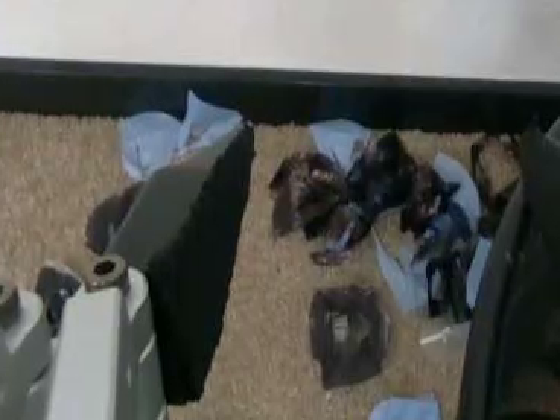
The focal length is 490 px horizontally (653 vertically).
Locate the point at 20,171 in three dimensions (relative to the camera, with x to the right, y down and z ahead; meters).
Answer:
(-0.224, -0.027, 0.459)

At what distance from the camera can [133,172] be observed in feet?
1.483

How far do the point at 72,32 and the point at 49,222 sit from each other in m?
0.120

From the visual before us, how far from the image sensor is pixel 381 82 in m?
0.414

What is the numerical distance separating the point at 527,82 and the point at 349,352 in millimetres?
233

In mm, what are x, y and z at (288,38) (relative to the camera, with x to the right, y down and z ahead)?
(7, -104, 395)

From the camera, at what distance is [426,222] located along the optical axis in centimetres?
40.0

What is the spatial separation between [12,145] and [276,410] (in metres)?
0.298

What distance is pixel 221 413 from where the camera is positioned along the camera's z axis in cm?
37.1

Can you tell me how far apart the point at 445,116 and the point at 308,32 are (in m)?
0.140

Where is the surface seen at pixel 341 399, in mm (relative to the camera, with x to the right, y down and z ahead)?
(46, 103, 367)

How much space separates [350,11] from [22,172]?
0.305 meters

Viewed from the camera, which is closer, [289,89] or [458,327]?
[458,327]

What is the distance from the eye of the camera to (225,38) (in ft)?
1.318

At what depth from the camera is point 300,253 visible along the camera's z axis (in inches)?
16.28

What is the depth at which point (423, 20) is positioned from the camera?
0.369 m

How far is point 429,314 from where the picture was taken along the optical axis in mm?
380

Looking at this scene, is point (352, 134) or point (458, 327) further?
point (352, 134)

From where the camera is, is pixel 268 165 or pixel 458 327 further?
pixel 268 165

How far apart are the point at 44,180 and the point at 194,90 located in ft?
0.467

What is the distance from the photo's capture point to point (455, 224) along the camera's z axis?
39.1 centimetres
